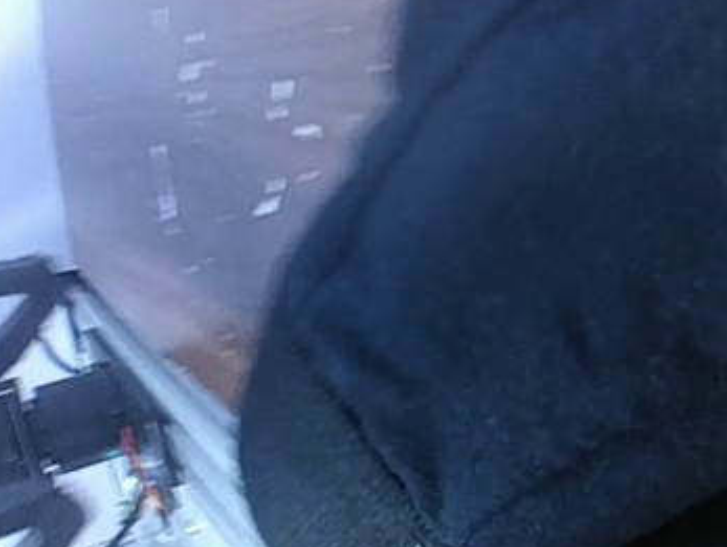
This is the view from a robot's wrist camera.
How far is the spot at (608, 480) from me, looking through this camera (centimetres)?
It's 8.1 centimetres away.
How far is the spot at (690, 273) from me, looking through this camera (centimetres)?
It's 7.8 centimetres away.
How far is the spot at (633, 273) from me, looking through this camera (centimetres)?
It's 8.3 centimetres away.
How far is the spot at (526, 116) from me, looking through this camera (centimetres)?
It's 10.0 centimetres away.
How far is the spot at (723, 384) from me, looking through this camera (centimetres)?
It's 7.3 centimetres away.
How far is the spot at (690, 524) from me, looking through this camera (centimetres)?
It's 8.4 centimetres away.
